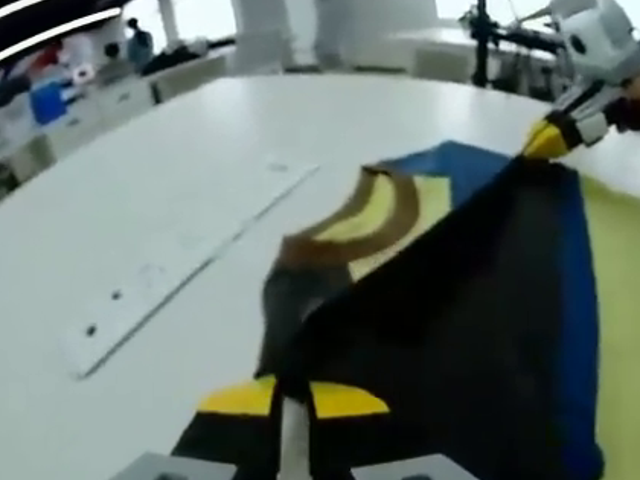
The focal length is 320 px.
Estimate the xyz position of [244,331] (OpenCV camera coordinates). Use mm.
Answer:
(-41, 51, 171)

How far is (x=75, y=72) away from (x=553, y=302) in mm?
5629

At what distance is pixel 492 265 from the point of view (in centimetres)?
18.1

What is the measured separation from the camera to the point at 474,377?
0.13 m

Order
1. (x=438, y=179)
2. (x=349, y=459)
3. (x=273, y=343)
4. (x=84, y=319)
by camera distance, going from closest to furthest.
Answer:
(x=349, y=459), (x=273, y=343), (x=84, y=319), (x=438, y=179)

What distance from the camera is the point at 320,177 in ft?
0.98

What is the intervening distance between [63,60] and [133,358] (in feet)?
20.36

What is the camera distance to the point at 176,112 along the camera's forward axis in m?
0.62

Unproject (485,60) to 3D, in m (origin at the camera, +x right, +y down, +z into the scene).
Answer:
(0.459, -0.482, 0.697)

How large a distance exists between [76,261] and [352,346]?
0.26 m

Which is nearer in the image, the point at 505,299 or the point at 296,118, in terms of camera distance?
the point at 505,299

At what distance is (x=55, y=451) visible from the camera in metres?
0.10

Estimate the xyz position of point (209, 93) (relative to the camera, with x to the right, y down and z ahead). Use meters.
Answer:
(-0.269, -0.368, 0.718)

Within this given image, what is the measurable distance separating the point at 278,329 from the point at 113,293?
5.28 inches

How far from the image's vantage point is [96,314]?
0.605 ft

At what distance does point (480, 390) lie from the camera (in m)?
0.12

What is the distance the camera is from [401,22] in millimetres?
3536

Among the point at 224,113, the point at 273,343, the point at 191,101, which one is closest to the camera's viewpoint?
the point at 273,343

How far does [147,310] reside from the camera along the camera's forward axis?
0.612 ft

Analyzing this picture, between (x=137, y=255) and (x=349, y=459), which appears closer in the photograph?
(x=349, y=459)

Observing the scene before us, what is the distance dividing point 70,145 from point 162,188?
179.6 cm

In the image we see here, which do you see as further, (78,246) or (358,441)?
(78,246)

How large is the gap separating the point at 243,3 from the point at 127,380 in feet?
15.98
